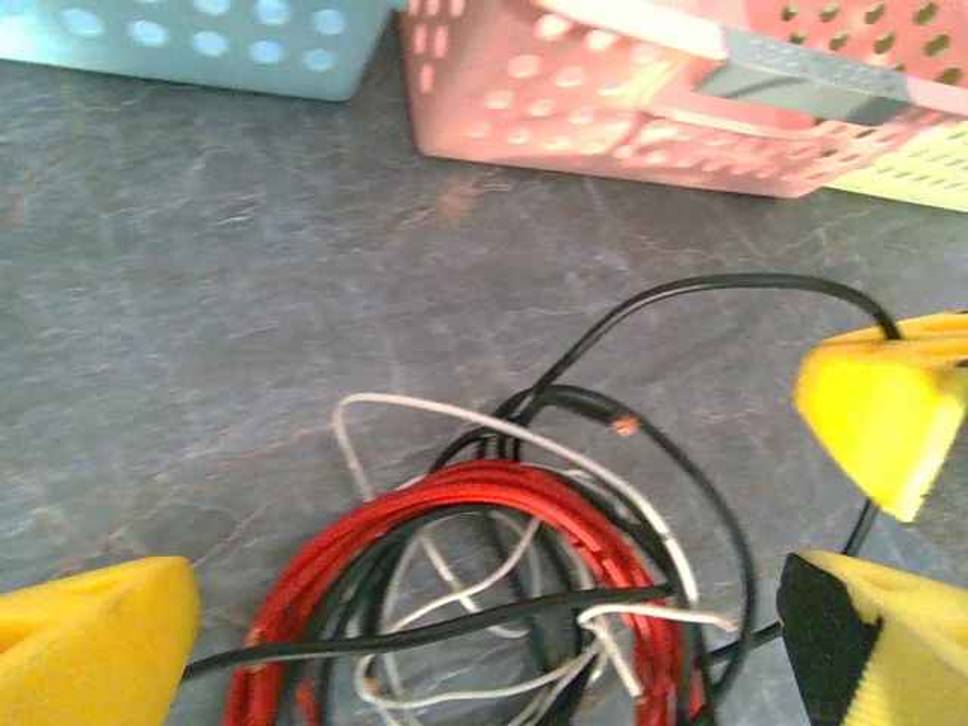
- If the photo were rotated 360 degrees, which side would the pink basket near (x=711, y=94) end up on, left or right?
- Right
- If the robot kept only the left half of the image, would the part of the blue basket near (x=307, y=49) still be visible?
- Yes
